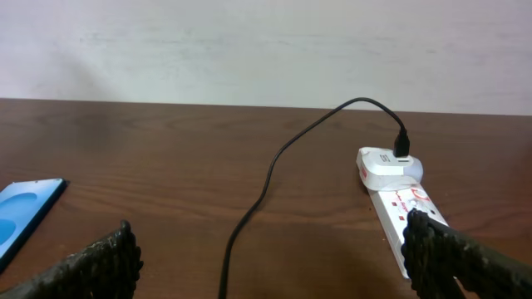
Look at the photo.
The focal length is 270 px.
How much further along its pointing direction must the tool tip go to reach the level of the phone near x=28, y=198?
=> Looking down the gripper's axis, the fingertips are behind the phone near x=28, y=198 by 21.2 cm.
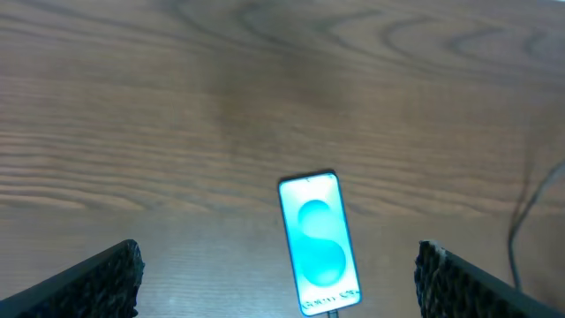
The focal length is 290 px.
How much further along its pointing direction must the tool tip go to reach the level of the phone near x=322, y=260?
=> Looking down the gripper's axis, the fingertips are behind the phone near x=322, y=260 by 17.9 cm.
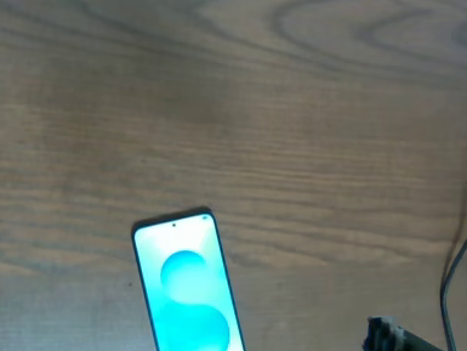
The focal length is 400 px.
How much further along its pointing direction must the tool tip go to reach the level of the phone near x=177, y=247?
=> Looking down the gripper's axis, the fingertips are behind the phone near x=177, y=247 by 21.8 cm.
